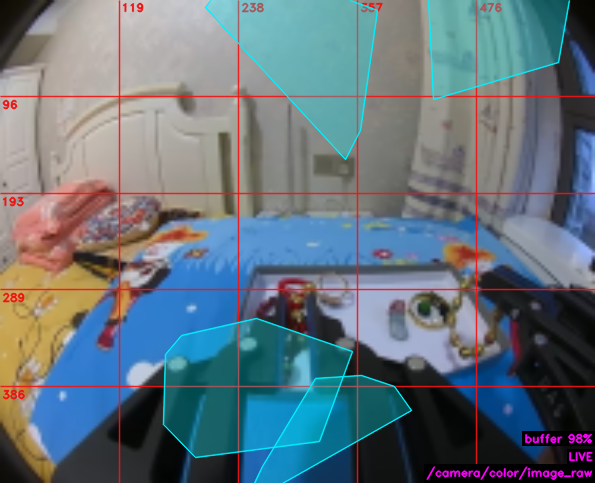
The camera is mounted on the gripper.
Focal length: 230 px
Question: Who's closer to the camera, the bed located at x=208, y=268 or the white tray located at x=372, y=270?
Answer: The white tray.

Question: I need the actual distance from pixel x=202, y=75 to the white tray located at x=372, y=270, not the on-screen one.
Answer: The distance is about 40.8 in.

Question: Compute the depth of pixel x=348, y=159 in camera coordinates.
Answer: About 35.9 in from the camera.

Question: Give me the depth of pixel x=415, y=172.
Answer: That's 27.2 in.

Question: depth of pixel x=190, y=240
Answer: Depth: 16.6 in.

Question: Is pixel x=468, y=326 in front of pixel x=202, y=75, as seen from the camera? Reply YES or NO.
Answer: YES

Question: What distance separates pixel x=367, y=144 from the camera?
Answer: I'd say 34.5 in.

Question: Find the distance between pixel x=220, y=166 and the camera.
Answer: The depth is 35.1 in.

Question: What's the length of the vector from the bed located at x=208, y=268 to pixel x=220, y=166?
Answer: Roughly 26.8 in.

